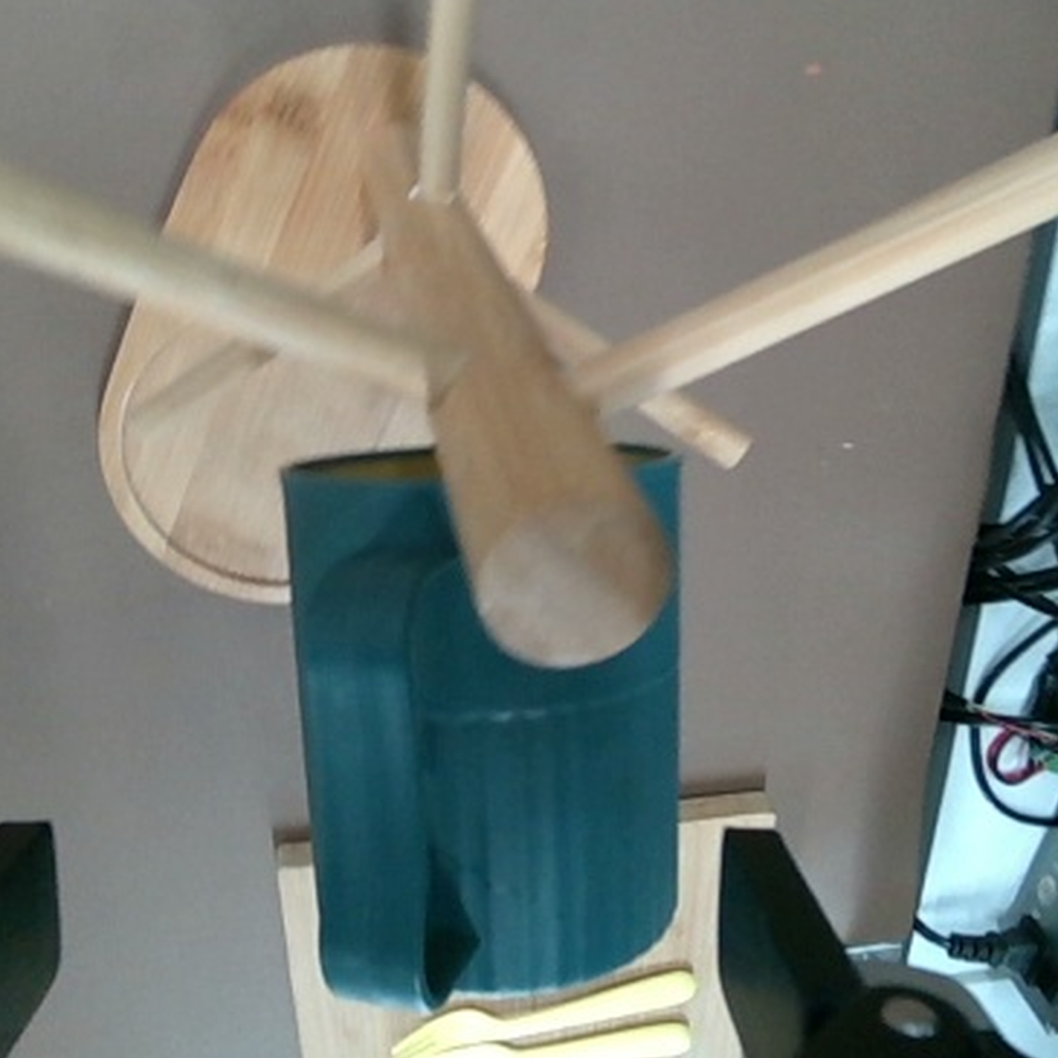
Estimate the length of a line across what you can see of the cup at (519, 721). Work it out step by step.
Physical size: about 6.2 cm
Edges: (304, 737), (677, 711)
Apparent size = sqrt((677 - 304)^2 + (737 - 711)^2) = 374 px
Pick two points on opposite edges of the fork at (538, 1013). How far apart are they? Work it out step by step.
Physical size: about 15.3 cm
Edges: (401, 1041), (693, 982)
Apparent size = sqrt((693 - 401)^2 + (1041 - 982)^2) = 298 px
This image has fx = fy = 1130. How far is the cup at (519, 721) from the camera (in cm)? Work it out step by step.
Depth = focal length * physical size / apparent size = 1130 * 6.2 / 374 = 18.7 cm
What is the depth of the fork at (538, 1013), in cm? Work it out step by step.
Depth = focal length * physical size / apparent size = 1130 * 15.3 / 298 = 58.0 cm
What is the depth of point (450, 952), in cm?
18.2
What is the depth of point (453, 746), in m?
0.171
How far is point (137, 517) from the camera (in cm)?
43.2
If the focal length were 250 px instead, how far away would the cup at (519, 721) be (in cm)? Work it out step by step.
Depth = focal length * physical size / apparent size = 250 * 6.2 / 374 = 4.1 cm
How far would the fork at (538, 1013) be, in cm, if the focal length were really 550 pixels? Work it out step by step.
Depth = focal length * physical size / apparent size = 550 * 15.3 / 298 = 28.2 cm
